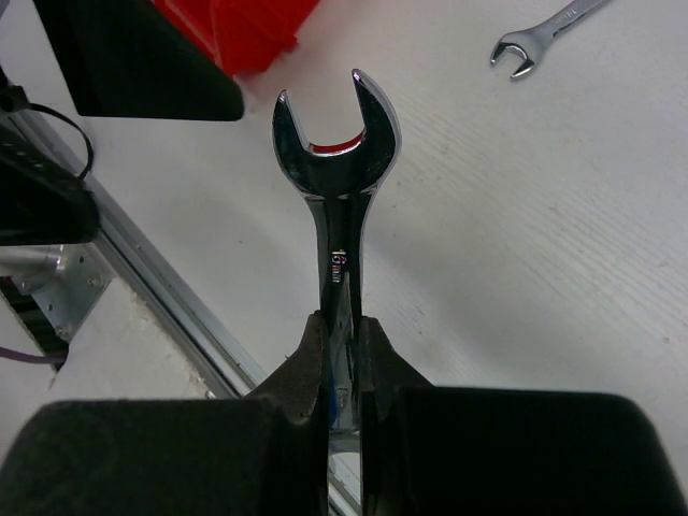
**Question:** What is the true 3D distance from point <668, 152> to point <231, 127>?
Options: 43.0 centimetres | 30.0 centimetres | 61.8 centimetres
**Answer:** 30.0 centimetres

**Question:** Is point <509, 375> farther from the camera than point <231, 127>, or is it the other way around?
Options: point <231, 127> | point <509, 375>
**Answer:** point <231, 127>

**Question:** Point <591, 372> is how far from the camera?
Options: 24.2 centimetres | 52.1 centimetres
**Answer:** 24.2 centimetres

